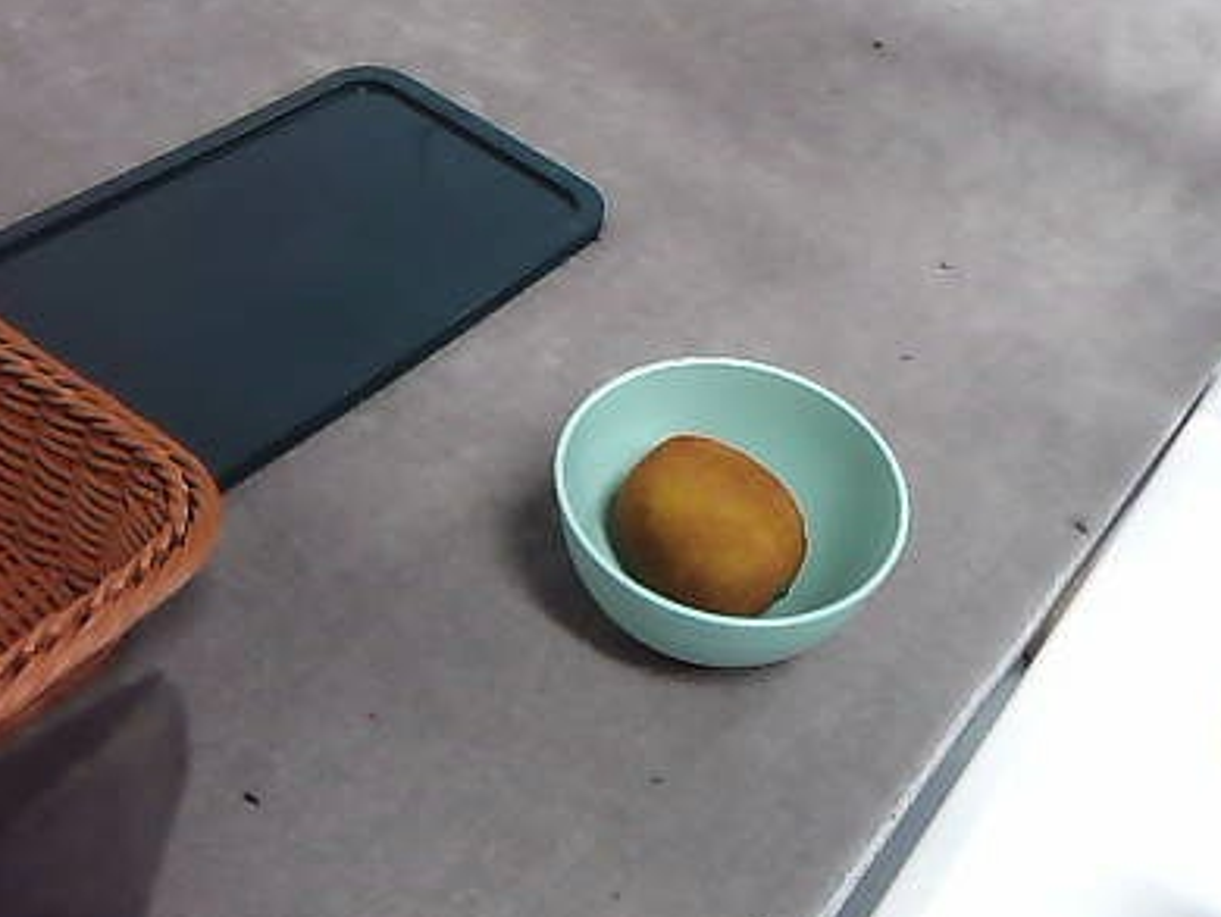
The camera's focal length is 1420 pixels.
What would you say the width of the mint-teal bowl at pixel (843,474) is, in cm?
11.7 centimeters
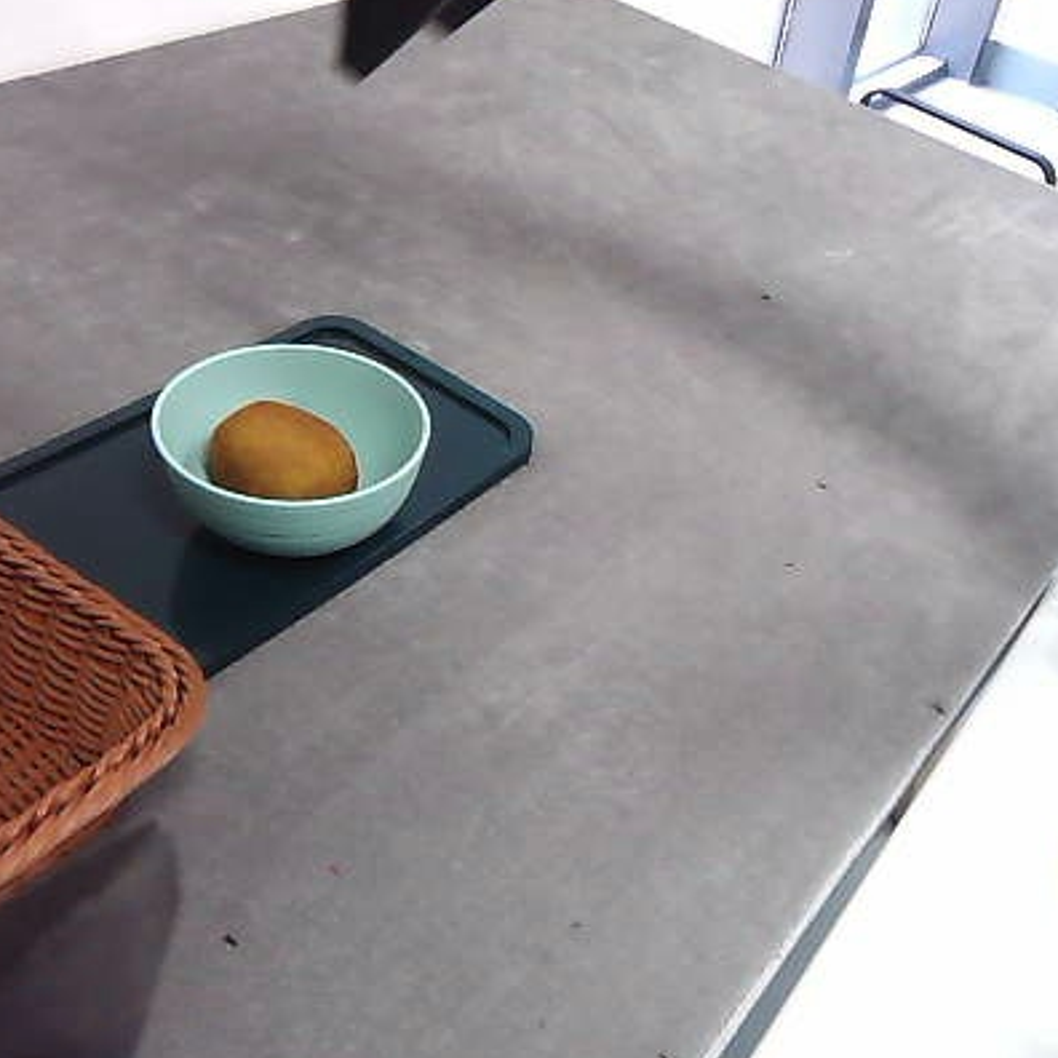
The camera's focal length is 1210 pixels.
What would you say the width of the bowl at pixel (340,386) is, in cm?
11.6 centimeters
